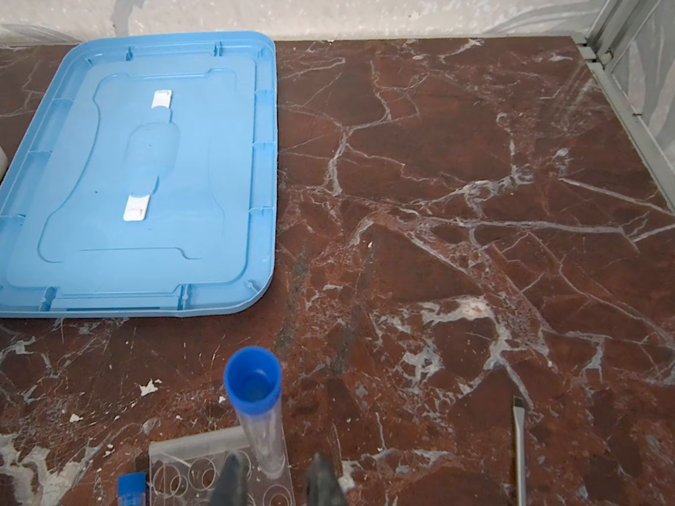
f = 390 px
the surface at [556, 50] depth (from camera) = 19.1 in
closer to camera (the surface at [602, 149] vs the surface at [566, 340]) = the surface at [566, 340]
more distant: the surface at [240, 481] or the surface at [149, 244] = the surface at [149, 244]
